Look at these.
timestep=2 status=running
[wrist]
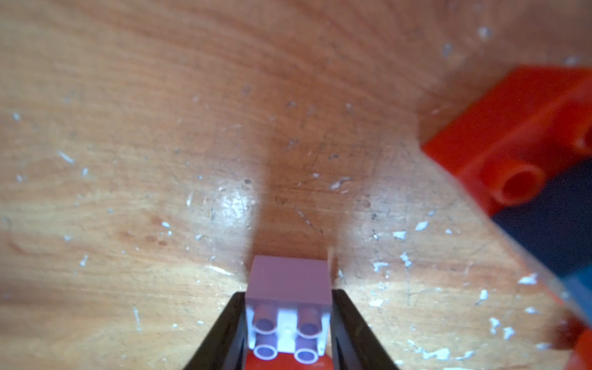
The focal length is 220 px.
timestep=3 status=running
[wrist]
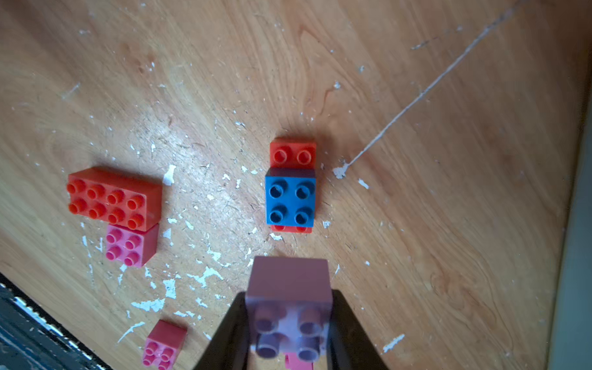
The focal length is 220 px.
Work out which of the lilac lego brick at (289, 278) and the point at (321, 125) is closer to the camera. the lilac lego brick at (289, 278)
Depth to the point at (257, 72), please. 15.2 cm
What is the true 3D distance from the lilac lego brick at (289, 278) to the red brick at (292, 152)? 8.1 cm
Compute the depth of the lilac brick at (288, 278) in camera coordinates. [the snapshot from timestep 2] 8.8 cm
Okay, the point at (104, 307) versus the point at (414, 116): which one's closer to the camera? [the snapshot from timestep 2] the point at (414, 116)
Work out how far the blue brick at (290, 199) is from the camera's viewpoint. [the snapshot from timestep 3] 13.9 cm
